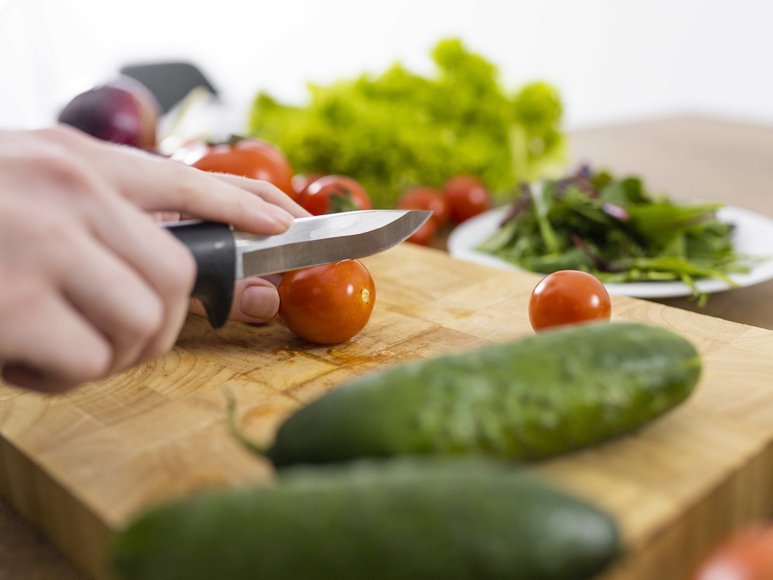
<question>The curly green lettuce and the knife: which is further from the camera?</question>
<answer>The curly green lettuce</answer>
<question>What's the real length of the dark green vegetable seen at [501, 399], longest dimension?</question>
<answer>About 0.139 metres</answer>
